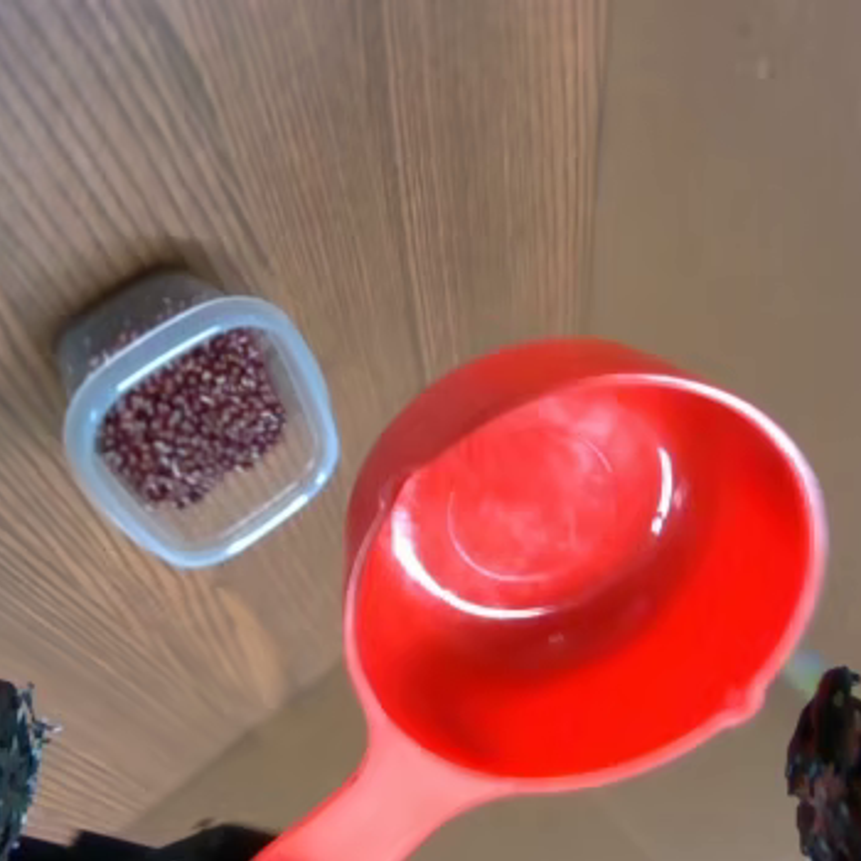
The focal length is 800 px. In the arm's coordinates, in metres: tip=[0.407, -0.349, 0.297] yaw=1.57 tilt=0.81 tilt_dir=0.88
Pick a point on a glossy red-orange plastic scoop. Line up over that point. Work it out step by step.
Glossy red-orange plastic scoop: pixel (537, 567)
Spot straight below the gripper: left of the image
Gap right in the image: about 0.038 m
Gap up in the image: about -0.027 m
Image right, in the arm's axes = (cos(yaw), sin(yaw)) = (cos(1.57), sin(1.57)) = (0.001, 1.000)
Image up, in the arm's axes = (-sin(yaw), cos(yaw)) = (-1.000, 0.001)
Move = gap right * image right + gap up * image up = 0.038 * (0.001, 1.000) + (-0.027) * (-1.000, 0.001) = (0.027, 0.038) m
Target = tip + move = (0.407, -0.349) + (0.027, 0.038) = (0.434, -0.311) m
Length of the move = sqrt(0.027^2 + 0.038^2) = 0.047 m
Lined up before moving (within 0.02 m)? 0.047 >= 0.02, so no
